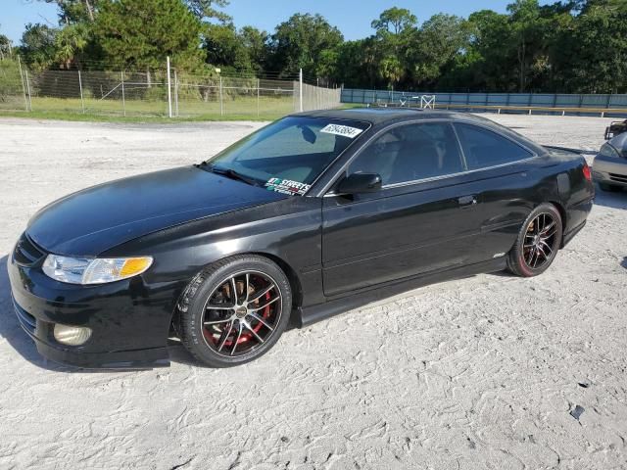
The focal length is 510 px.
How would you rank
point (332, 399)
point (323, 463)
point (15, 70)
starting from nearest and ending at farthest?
point (323, 463) → point (332, 399) → point (15, 70)

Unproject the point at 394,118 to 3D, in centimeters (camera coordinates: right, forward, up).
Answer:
(60, 381, 86)

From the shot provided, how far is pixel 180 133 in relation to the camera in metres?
17.1

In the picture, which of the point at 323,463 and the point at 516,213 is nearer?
the point at 323,463

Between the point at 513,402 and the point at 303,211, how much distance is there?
1.60 meters

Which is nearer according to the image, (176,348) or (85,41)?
(176,348)

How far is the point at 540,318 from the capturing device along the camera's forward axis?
12.4 ft

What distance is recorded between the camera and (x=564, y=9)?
65.6 meters

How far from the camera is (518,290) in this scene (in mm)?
4266

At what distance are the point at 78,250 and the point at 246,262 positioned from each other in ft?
2.93

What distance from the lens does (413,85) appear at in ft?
245

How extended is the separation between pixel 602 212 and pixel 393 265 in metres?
4.79

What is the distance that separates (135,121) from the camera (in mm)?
22172

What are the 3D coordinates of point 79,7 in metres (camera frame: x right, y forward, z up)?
(-25.70, 56.56, 25.05)

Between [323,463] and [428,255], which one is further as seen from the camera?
[428,255]

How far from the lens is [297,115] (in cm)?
441

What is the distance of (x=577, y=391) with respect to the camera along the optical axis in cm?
289

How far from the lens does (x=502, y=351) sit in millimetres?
3301

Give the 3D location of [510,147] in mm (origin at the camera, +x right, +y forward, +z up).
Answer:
(1674, 4359, 743)

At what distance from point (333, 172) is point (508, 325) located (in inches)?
65.4

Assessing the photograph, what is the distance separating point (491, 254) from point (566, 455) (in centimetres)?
200

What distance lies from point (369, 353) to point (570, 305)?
183 centimetres

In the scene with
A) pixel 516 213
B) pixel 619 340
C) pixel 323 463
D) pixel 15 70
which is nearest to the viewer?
pixel 323 463
